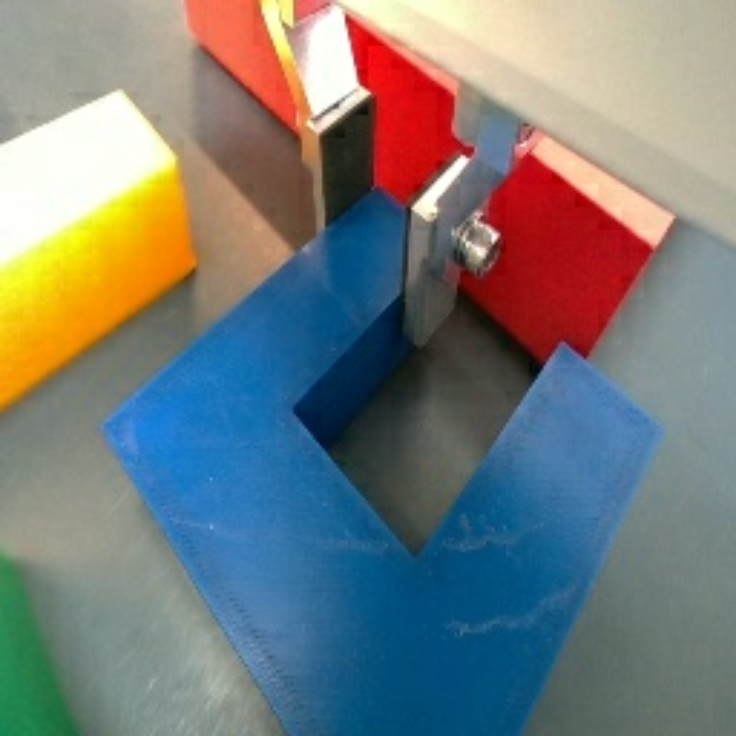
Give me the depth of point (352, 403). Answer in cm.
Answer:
14.8
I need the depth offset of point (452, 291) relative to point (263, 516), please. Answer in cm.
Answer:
3.8
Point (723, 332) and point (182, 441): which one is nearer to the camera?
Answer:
point (182, 441)
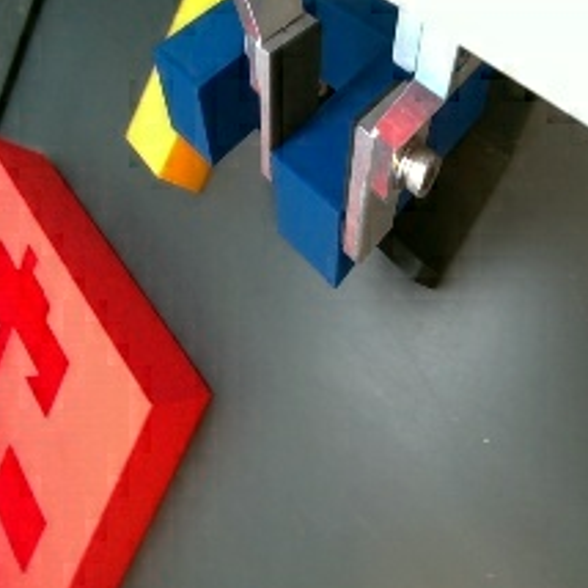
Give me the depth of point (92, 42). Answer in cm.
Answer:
34.8
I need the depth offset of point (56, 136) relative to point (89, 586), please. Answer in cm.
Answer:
9.5
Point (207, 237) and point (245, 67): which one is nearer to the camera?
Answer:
point (245, 67)
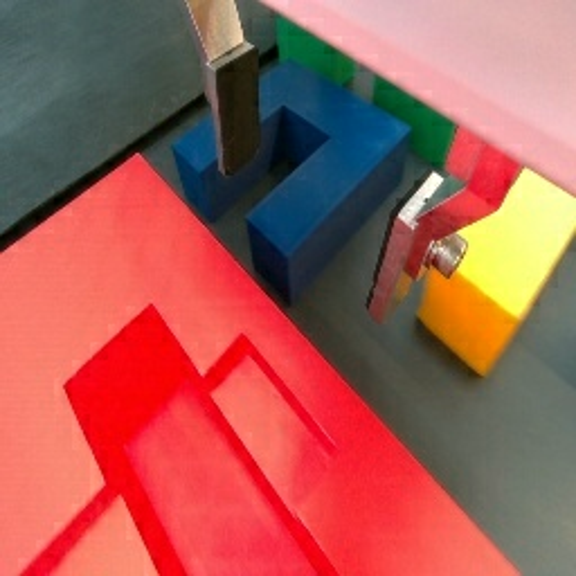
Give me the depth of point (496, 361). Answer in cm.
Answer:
16.3
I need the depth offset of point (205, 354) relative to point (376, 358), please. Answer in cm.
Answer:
-5.5
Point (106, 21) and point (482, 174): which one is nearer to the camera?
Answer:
point (482, 174)
